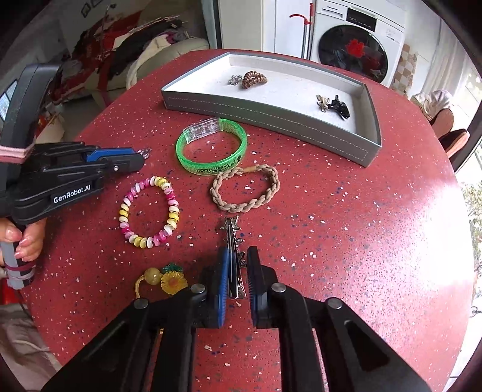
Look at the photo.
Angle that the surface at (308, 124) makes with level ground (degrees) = 87
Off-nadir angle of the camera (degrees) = 32
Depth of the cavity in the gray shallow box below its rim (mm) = 31
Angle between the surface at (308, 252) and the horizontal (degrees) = 0
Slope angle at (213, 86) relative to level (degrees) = 0
